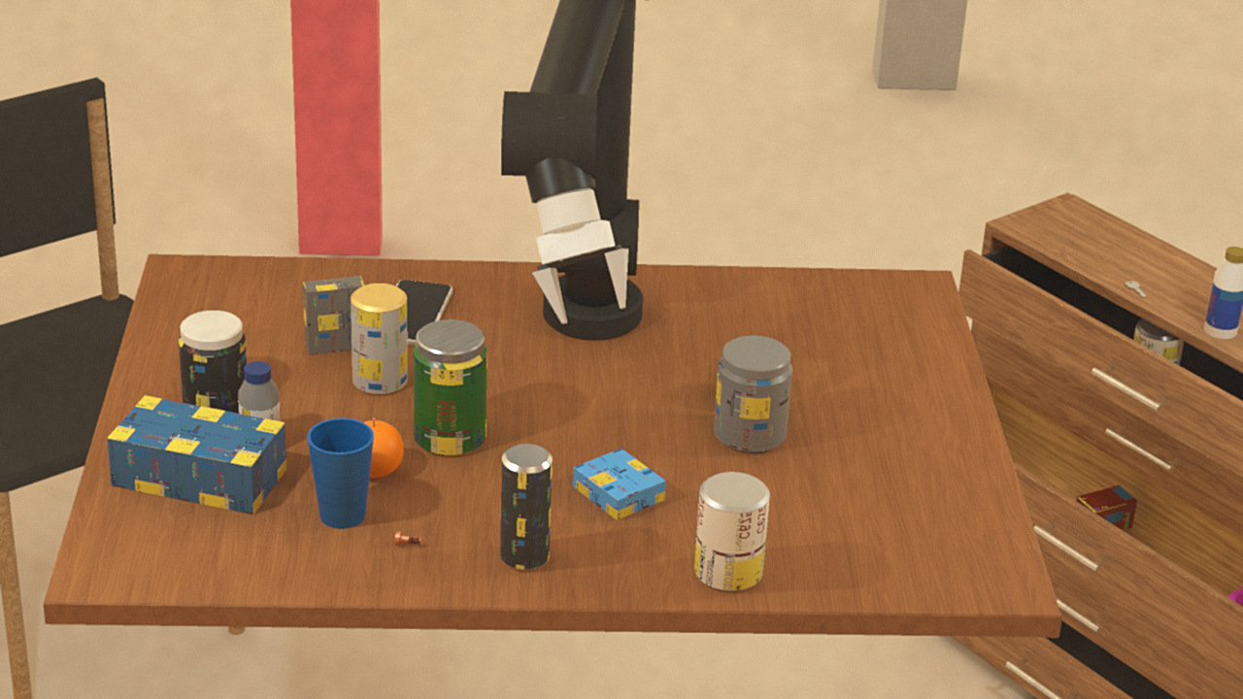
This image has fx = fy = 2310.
Question: Estimate the camera's range to point (x=394, y=333).
Options: 4.8 metres | 2.7 metres
Answer: 2.7 metres

Question: What distance is the jar at (x=212, y=360) from the camera at?
Options: 5.1 metres | 9.6 metres | 2.7 metres
Answer: 2.7 metres

Question: I'd like to know the distance between the box at (x=619, y=483) and the jar at (x=212, y=360).
Options: 0.2 metres | 1.0 metres | 2.1 metres | 0.5 metres
Answer: 0.5 metres

Question: How far is the box at (x=619, y=483) from where the picture was taken?
Options: 4.4 metres | 1.5 metres | 2.6 metres
Answer: 2.6 metres

Question: What distance is the can at (x=379, y=339) from the camera at?
Options: 1.5 metres | 8.5 metres | 2.7 metres | 4.8 metres
Answer: 2.7 metres

